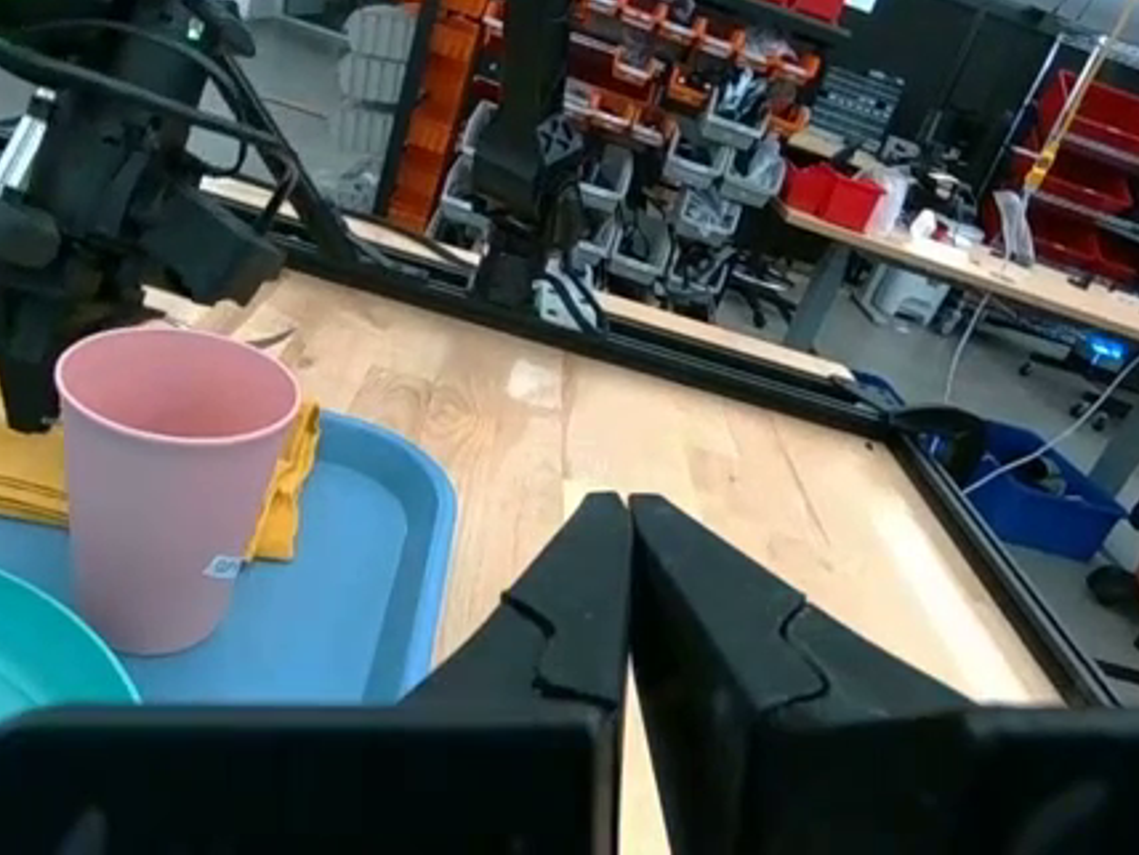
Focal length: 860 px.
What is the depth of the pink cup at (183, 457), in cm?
33.7
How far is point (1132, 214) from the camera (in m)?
3.588
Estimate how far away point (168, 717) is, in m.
0.035
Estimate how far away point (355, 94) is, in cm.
263.1
